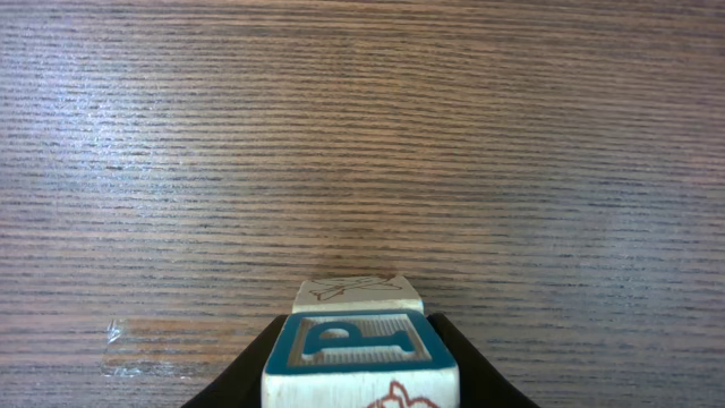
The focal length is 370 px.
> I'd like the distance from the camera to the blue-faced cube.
59mm
